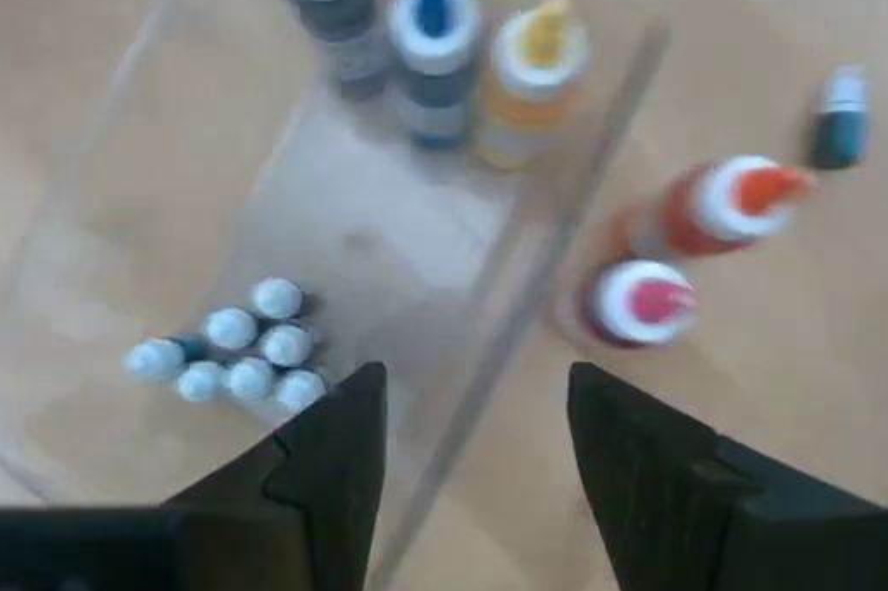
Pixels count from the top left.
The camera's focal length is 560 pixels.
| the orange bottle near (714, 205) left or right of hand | Right. |
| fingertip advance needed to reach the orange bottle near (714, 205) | 89 mm. |
